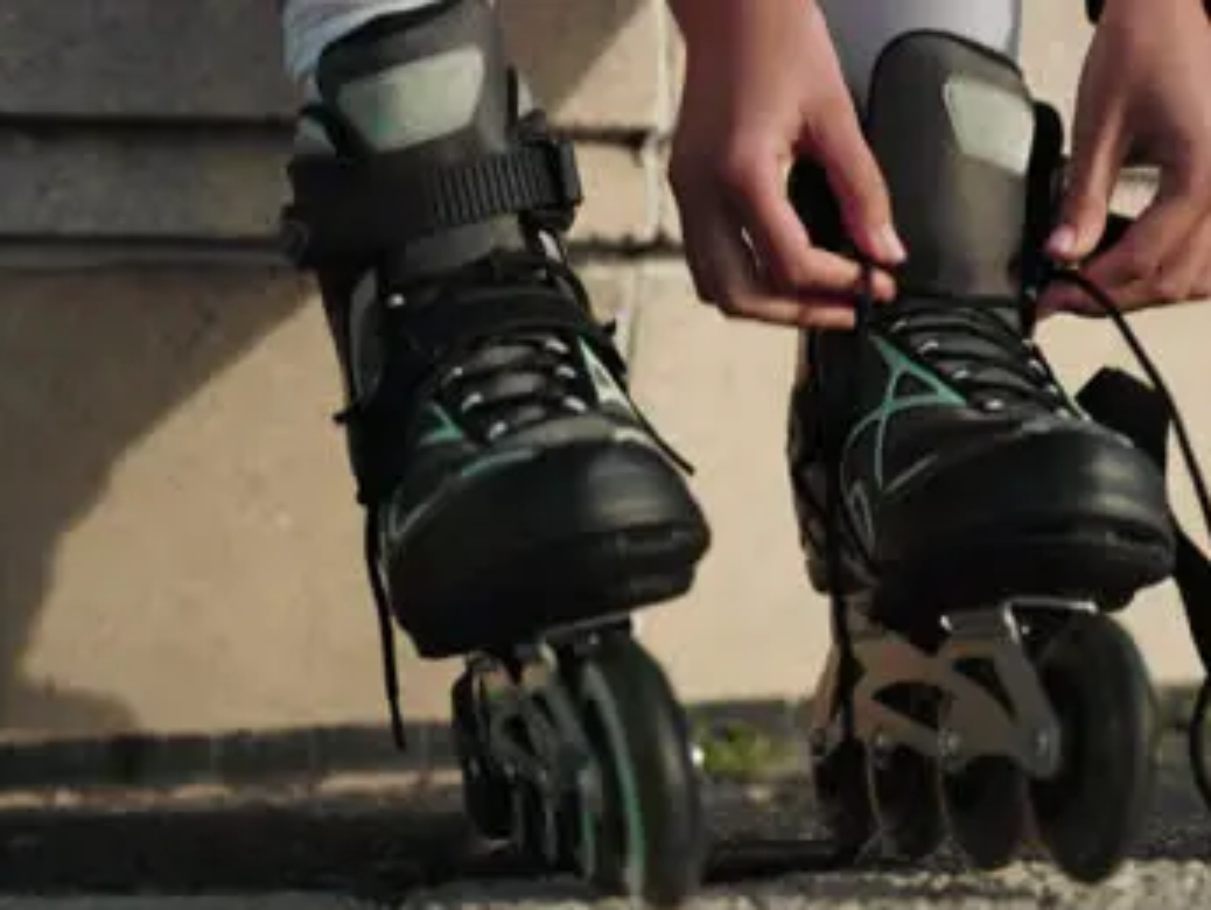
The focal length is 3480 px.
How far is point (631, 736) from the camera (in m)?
1.08
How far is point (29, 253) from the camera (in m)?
1.55
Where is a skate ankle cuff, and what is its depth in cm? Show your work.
Position in the image: (421, 201)
Endpoints: (281, 222), (575, 173)
Size in pixels = sqrt((575 - 281)**2 + (222 - 173)**2) = 298 px
Actual size ~ 10.4 cm
Depth = focal length * actual size / size in pixels = 3480 * 10.4 / 298 = 121.4 cm
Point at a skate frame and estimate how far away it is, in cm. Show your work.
Position in the image: (943, 673)
Endpoints: (813, 701), (1104, 617)
Size in pixels = sqrt((1104 - 813)**2 + (701 - 617)**2) = 303 px
Actual size ~ 10.3 cm
Depth = focal length * actual size / size in pixels = 3480 * 10.3 / 303 = 118.3 cm
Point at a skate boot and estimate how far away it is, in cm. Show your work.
Position in the image: (967, 512)
Endpoints: (925, 36), (1002, 862)
Size in pixels = sqrt((1002 - 925)**2 + (862 - 36)**2) = 830 px
Actual size ~ 28.8 cm
Depth = focal length * actual size / size in pixels = 3480 * 28.8 / 830 = 120.8 cm
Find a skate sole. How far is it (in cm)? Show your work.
Position in the image: (547, 589)
Endpoints: (404, 624), (705, 551)
Size in pixels = sqrt((705 - 404)**2 + (624 - 551)**2) = 310 px
Actual size ~ 9.9 cm
Depth = focal length * actual size / size in pixels = 3480 * 9.9 / 310 = 111.1 cm
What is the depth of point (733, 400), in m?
1.64
